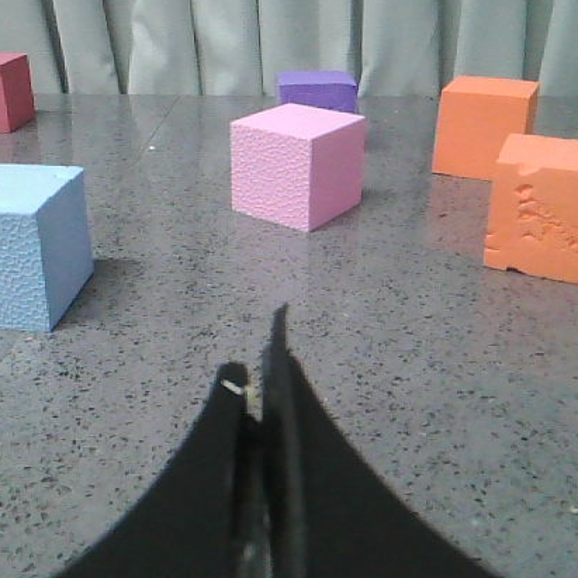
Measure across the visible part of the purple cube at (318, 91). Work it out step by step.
True size ≈ 6.0 cm
Edges: (279, 91), (356, 91)
Apparent size = 356 − 279 = 77 px
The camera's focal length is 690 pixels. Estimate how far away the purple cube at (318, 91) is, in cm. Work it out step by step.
Depth = focal length × true size / apparent size = 690 × 6.0 / 77 = 53.8 cm
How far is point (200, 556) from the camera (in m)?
0.064
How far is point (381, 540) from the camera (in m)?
0.066
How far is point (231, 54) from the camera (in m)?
0.747
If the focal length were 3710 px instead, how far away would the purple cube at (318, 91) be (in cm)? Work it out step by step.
Depth = focal length × true size / apparent size = 3710 × 6.0 / 77 = 289.1 cm
